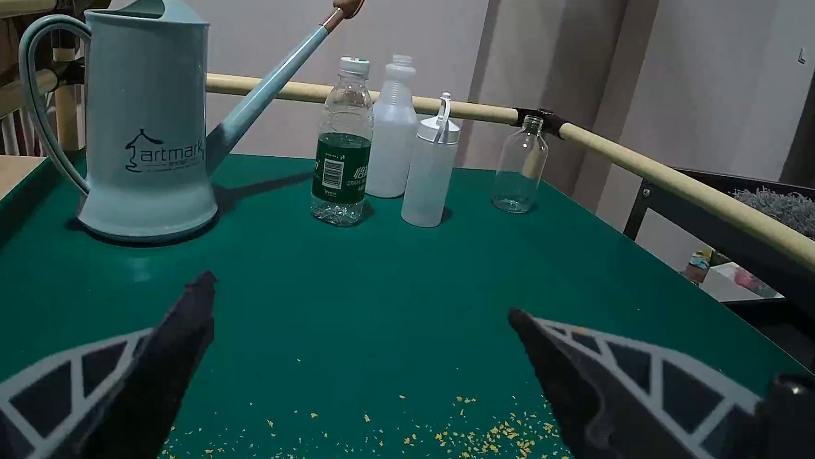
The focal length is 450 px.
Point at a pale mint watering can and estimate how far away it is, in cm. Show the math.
Position in the image: (155, 157)
Endpoints: (191, 9), (210, 220)
Size in pixels = sqrt((210 - 191)^2 + (220 - 9)^2) = 212 px
Physical size: about 20.3 cm
Depth = focal length * physical size / size in pixels = 450 * 20.3 / 212 = 43.1 cm
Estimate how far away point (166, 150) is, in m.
0.400
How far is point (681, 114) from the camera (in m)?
1.975
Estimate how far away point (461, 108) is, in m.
0.739
